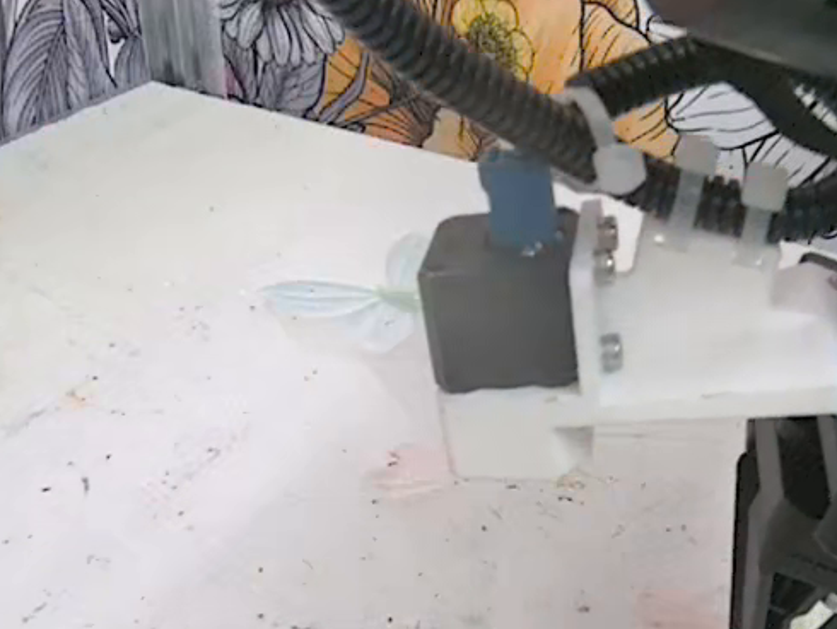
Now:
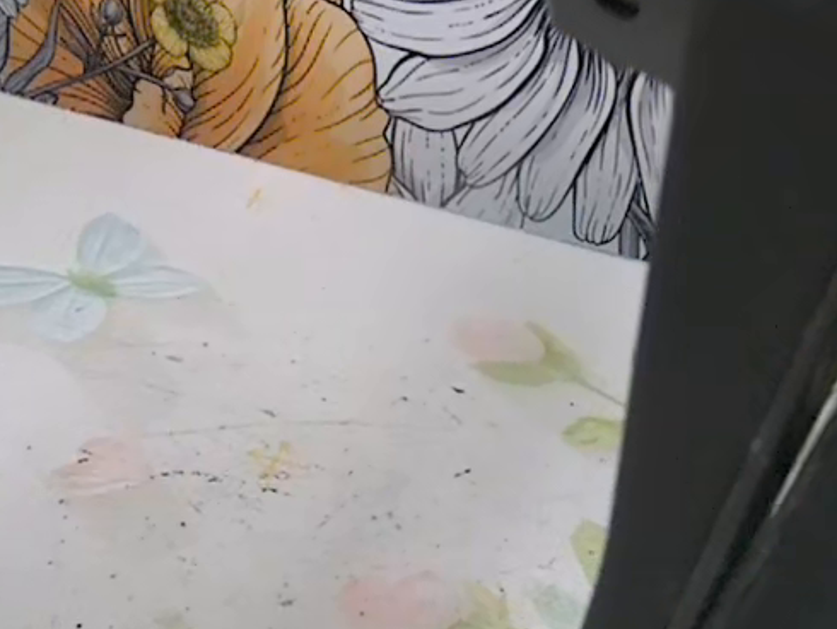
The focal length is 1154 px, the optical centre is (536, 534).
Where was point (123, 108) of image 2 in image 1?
[424, 135]
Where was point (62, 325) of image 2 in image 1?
[374, 337]
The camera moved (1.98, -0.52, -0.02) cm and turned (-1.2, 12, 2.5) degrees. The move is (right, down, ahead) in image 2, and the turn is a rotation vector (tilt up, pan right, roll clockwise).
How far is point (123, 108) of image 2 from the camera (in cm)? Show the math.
Same point in image 1: (424, 135)
Lens distortion: small, but non-square pixels can throw off triangulation
Depth by eye ≈ 76.8 cm
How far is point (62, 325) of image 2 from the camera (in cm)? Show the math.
Same point in image 1: (374, 337)
Lens distortion: small, but non-square pixels can throw off triangulation
Depth by eye ≈ 51.4 cm
